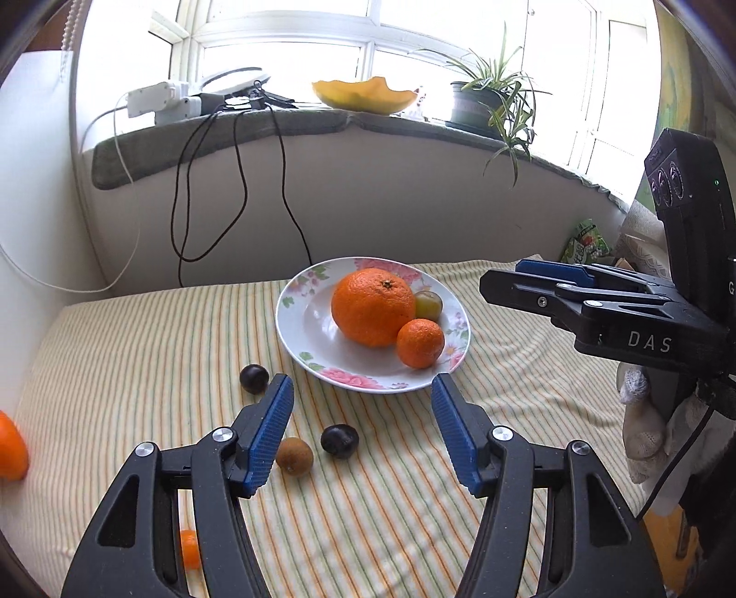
Prompt: Give me the direct distance from point column 411, row 188 to point column 508, row 357.
A: 332 mm B: 31 mm C: 152 mm D: 69 mm
Response: A

Prompt: Point column 228, row 111 — depth?
A: 165 mm B: 478 mm C: 335 mm D: 235 mm
Response: C

Prompt: What depth would a depth sensor at the camera report for point column 463, row 95?
A: 441 mm B: 656 mm C: 296 mm
Response: A

Prompt: quick check: point column 248, row 205 or point column 411, row 188 closer to cam?
A: point column 248, row 205 B: point column 411, row 188
Response: A

Prompt: what is distance of point column 508, row 357 to the camera
A: 464 mm B: 270 mm
Response: B

Prompt: Estimate the distance from the camera to point column 140, row 267.
A: 181 mm B: 89 mm C: 370 mm D: 756 mm
Response: C

